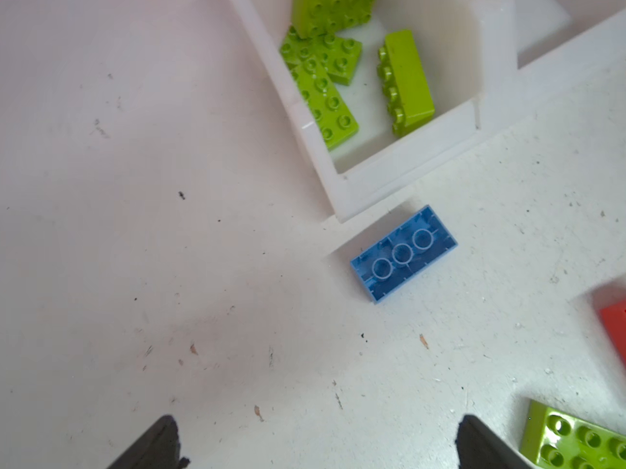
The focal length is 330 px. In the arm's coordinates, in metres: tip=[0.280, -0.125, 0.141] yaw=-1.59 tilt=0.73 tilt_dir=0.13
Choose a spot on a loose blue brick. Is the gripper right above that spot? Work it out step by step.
Loose blue brick: at (403, 253)
Spot straight below the gripper: (339, 384)
Offset right in the image: about 0.045 m
Offset up in the image: about 0.080 m
Image right, in the arm's axes = (cos(yaw), sin(yaw)) = (cos(-1.59), sin(-1.59)) = (-0.019, -1.000)
Image up, in the arm's axes = (-sin(yaw), cos(yaw)) = (1.000, -0.019)
Move = offset right * image right + offset up * image up = 0.045 * (-0.019, -1.000) + 0.080 * (1.000, -0.019) = (0.079, -0.047) m
Target = tip + move = (0.280, -0.125) + (0.079, -0.047) = (0.359, -0.172) m
Distance to move = sqrt(0.079^2 + (-0.047)^2) = 0.092 m
Lined up (within 0.02 m)? 0.092 >= 0.02, so no
